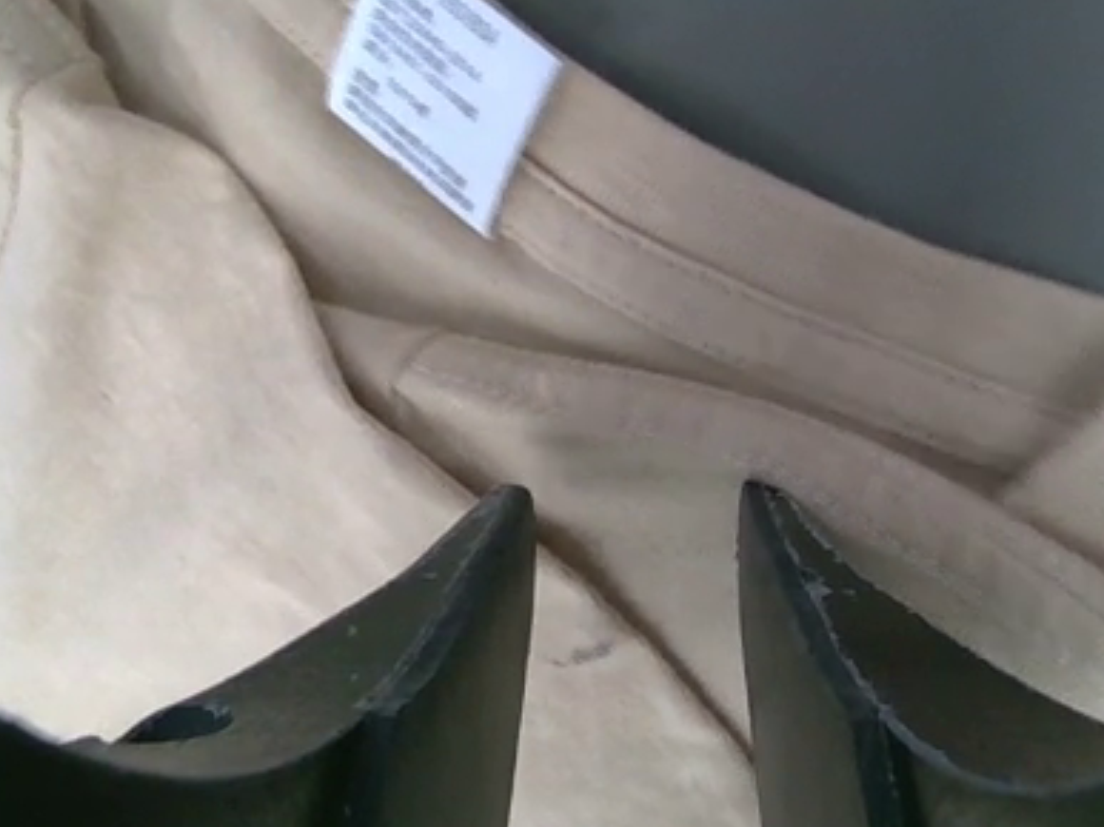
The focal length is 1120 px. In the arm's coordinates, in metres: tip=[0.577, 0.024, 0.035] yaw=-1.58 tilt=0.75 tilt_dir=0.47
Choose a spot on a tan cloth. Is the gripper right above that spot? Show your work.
Tan cloth: pixel (175, 369)
Where the gripper would land: (646, 490)
Offset right in the picture ≈ -0.077 m
Offset up in the picture ≈ 0.010 m
Picture right, in the arm's axes = (cos(yaw), sin(yaw)) = (cos(-1.58), sin(-1.58)) = (-0.009, -1.000)
Picture up, in the arm's axes = (-sin(yaw), cos(yaw)) = (1.000, -0.009)
Move = offset right × picture right + offset up × picture up = -0.077 × (-0.009, -1.000) + 0.010 × (1.000, -0.009) = (0.011, 0.077) m
Goal = tip + move = (0.577, 0.024) + (0.011, 0.077) = (0.588, 0.101) m
Distance to move = √(0.011² + 0.077²) = 0.078 m
Lined up (within 0.02 m)? 0.078 ≥ 0.02, so no
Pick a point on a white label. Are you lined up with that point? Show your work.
White label: pixel (443, 72)
Where the gripper would land: (646, 490)
Offset right in the picture ≈ -0.023 m
Offset up in the picture ≈ 0.056 m
Picture right, in the arm's axes = (cos(yaw), sin(yaw)) = (cos(-1.58), sin(-1.58)) = (-0.009, -1.000)
Picture up, in the arm's axes = (-sin(yaw), cos(yaw)) = (1.000, -0.009)
Move = offset right × picture right + offset up × picture up = -0.023 × (-0.009, -1.000) + 0.056 × (1.000, -0.009) = (0.056, 0.022) m
Goal = tip + move = (0.577, 0.024) + (0.056, 0.022) = (0.633, 0.046) m
Distance to move = √(0.056² + 0.022²) = 0.060 m
Lined up (within 0.02 m)? 0.060 ≥ 0.02, so no
